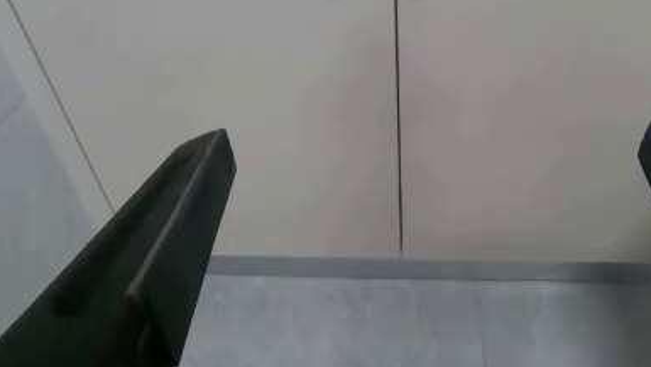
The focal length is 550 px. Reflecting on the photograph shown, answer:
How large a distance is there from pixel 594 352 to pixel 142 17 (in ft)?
2.381

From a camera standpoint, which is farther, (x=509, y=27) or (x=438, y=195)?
(x=438, y=195)

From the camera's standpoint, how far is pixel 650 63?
1.744ft

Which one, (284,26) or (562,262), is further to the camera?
(562,262)

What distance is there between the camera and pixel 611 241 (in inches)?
28.03

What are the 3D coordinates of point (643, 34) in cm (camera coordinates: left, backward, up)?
(-32.0, -51.2, 15.0)

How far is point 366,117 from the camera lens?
633 mm

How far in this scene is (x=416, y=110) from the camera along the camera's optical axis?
0.616 metres

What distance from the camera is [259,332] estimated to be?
0.844 m

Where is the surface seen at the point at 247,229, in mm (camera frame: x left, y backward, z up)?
(105, -785, -64)

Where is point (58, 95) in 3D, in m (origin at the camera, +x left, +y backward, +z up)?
(0.304, -0.672, 0.101)

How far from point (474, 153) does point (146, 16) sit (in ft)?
1.279

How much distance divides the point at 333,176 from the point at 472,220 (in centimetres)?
19.5

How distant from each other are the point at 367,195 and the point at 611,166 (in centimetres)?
30.5

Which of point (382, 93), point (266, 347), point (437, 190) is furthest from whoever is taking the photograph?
point (266, 347)

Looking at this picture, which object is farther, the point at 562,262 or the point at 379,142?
the point at 562,262

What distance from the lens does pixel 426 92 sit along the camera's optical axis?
597mm

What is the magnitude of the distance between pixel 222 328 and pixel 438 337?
32.5 centimetres

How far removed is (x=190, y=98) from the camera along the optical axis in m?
0.650

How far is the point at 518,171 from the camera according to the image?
0.654 meters

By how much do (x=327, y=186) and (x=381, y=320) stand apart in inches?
9.79

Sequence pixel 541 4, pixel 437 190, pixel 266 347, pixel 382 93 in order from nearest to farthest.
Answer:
pixel 541 4
pixel 382 93
pixel 437 190
pixel 266 347

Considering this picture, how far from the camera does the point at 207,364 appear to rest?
817mm
